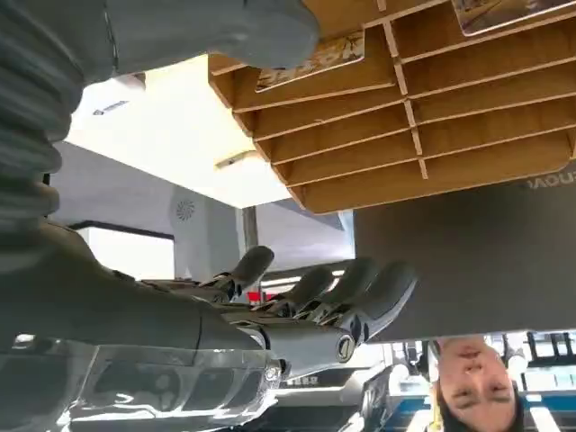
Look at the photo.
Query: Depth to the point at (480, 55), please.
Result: about 21.5 centimetres
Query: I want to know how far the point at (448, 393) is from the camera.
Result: about 76.8 centimetres
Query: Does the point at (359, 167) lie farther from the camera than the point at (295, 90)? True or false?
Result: true
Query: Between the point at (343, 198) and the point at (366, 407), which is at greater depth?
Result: the point at (366, 407)
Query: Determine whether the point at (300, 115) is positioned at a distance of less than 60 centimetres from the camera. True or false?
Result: true
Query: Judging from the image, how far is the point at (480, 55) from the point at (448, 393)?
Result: about 75.1 centimetres
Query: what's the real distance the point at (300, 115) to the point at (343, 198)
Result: about 8.2 centimetres
